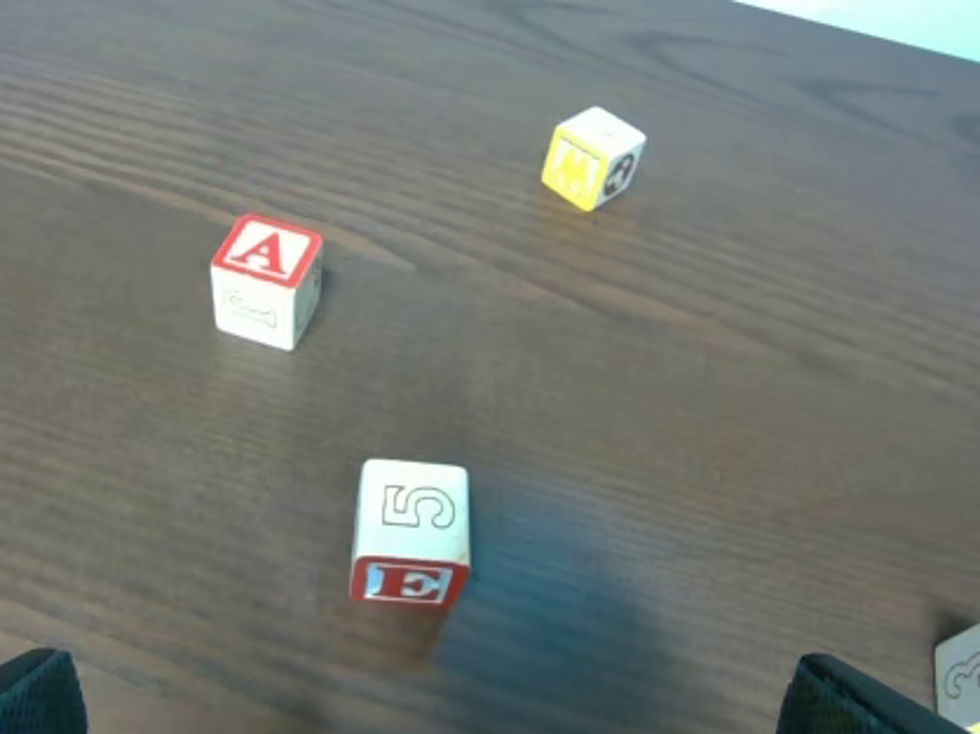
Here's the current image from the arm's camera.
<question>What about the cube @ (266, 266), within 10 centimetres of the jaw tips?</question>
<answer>No</answer>
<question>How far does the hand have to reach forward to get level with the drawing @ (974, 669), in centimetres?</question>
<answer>Roughly 9 centimetres</answer>
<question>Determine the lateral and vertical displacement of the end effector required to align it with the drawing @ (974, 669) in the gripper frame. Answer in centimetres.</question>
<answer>Right: 16 centimetres, then down: 9 centimetres</answer>
